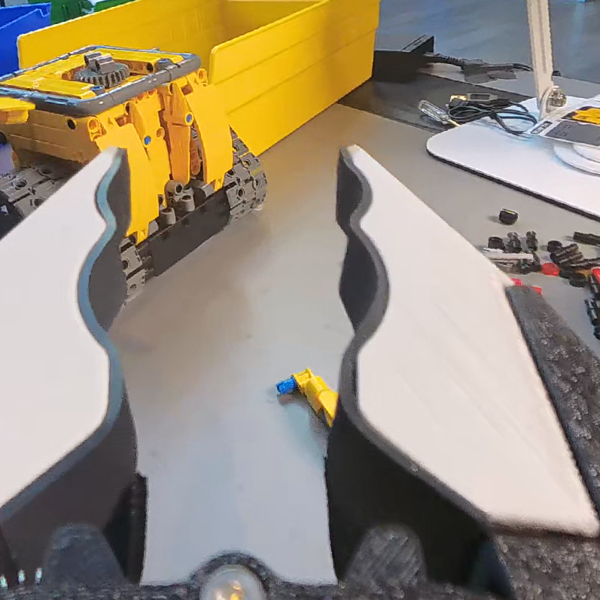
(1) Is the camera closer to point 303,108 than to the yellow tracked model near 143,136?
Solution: No.
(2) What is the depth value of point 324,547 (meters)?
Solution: Somewhere near 0.22 m.
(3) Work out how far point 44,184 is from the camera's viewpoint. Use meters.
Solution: The depth is 0.29 m.
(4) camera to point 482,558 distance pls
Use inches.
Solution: It's roughly 3 in from the lens.
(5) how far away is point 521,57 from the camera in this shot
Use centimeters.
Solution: 283 cm from the camera.
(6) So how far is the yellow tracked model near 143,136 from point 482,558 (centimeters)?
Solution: I'd say 26 cm.
